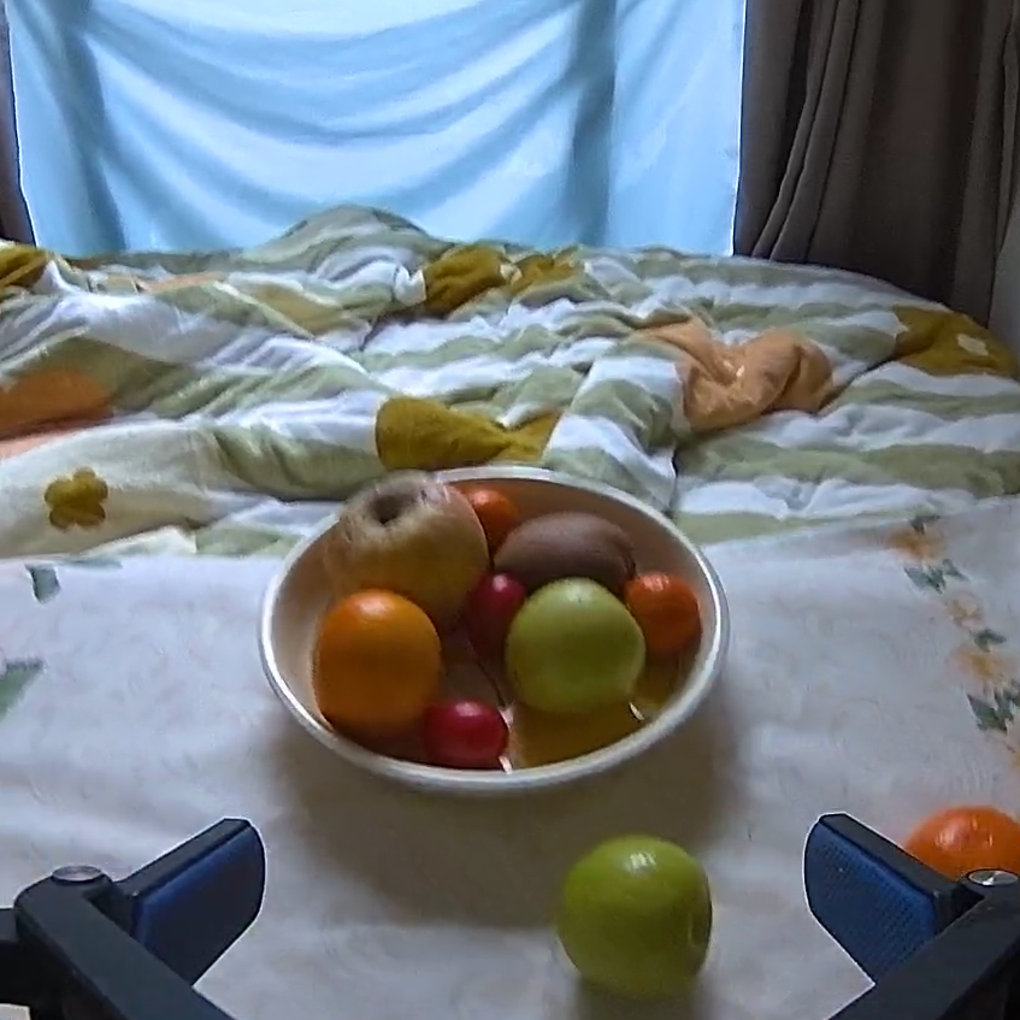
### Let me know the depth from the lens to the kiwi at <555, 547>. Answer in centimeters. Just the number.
39.0

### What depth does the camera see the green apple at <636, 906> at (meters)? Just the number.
0.259

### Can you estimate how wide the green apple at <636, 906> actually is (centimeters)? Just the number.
4.7

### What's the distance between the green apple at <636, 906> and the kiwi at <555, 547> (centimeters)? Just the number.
17.7

